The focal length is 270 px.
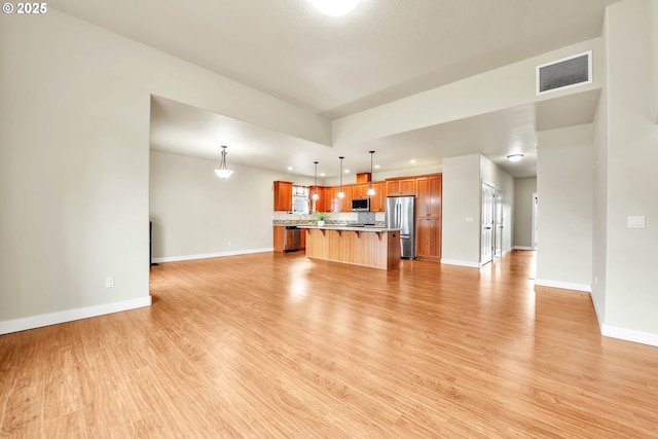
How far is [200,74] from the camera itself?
3.71 m

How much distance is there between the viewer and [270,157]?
6.97 metres

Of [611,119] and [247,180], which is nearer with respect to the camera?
[611,119]

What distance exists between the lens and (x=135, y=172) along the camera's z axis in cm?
324

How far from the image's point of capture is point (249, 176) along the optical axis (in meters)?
8.44

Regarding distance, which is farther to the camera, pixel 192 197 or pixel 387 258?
pixel 192 197

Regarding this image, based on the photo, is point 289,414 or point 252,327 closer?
point 289,414

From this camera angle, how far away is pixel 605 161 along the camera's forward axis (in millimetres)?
2791

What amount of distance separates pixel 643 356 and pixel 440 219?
16.6 ft

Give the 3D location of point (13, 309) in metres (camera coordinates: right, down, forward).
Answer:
(-3.09, 0.89, 2.60)

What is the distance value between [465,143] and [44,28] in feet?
20.5

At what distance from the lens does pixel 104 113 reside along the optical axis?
9.96 ft

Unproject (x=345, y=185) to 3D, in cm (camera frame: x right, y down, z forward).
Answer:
(60, -121, 944)

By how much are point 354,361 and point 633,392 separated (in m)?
1.86

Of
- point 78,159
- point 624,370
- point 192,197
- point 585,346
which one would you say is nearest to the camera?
point 624,370

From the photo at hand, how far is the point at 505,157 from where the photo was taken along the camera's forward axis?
262 inches

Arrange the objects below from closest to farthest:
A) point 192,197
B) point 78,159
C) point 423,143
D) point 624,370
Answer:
point 624,370 < point 78,159 < point 423,143 < point 192,197

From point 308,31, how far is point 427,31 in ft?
4.24

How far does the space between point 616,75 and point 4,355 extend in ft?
19.9

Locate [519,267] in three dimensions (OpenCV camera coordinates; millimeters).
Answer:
(4497, 1139, 6250)

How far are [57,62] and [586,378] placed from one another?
5553 mm

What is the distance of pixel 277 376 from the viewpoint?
1900 millimetres

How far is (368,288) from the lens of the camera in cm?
427
